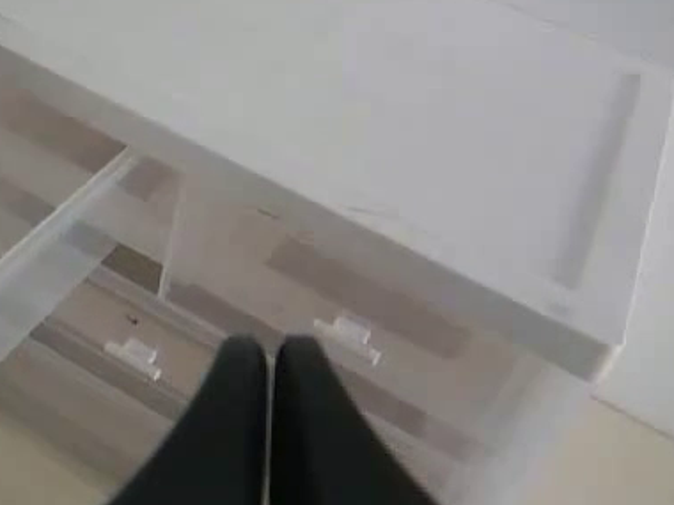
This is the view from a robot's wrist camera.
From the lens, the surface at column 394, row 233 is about thirty-four centimetres away.
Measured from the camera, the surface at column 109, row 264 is forty-one centimetres away.
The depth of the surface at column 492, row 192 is thirty-seven centimetres.
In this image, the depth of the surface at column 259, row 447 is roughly nine centimetres.
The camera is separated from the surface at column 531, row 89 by forty-five centimetres.
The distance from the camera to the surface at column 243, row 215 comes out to thirty-six centimetres.
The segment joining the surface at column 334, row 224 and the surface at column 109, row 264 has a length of thirteen centimetres.
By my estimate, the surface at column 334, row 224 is thirty-four centimetres from the camera.
